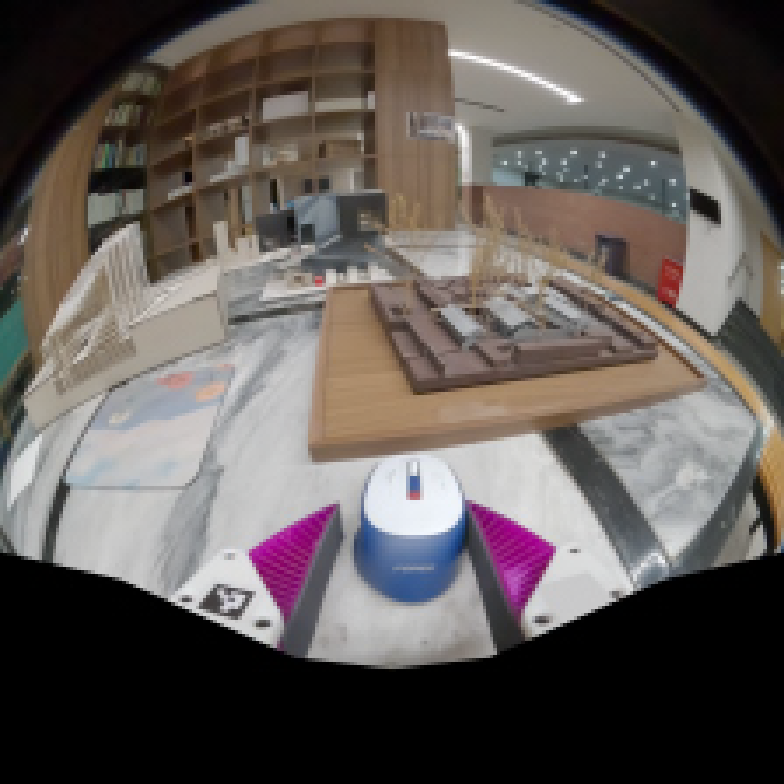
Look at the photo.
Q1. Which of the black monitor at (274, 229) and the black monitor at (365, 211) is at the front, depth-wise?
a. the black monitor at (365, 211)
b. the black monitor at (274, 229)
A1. a.

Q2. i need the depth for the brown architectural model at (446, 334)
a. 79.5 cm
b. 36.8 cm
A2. b.

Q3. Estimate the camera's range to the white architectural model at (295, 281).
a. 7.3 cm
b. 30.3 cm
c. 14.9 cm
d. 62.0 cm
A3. d.

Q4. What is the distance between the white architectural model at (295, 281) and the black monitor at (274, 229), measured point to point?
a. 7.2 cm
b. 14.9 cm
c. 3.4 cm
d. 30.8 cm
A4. b.

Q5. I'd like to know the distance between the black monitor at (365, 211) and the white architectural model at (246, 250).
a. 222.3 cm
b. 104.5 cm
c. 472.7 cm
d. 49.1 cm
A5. b.

